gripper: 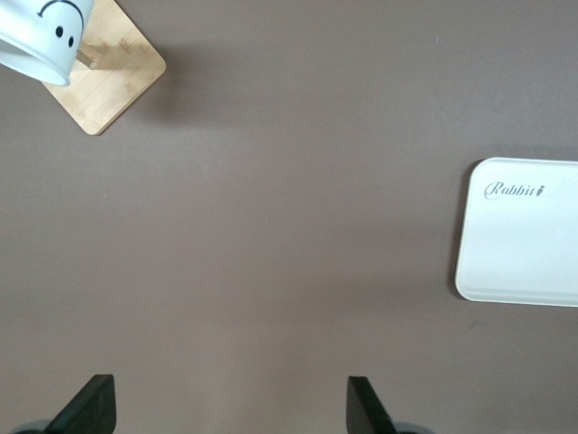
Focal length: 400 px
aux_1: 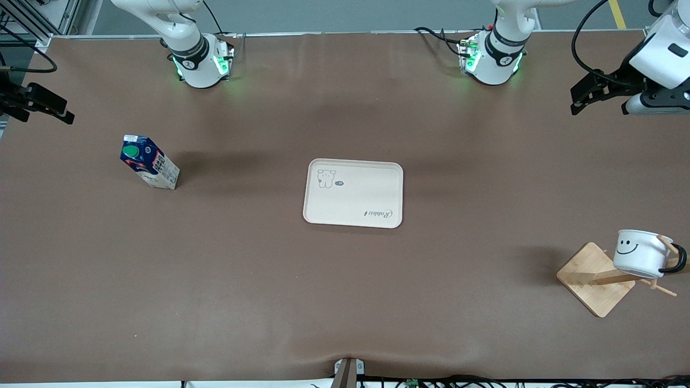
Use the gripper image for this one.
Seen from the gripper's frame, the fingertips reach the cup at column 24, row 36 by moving 0.174 m left, 0.217 m up and 0.165 m forward.
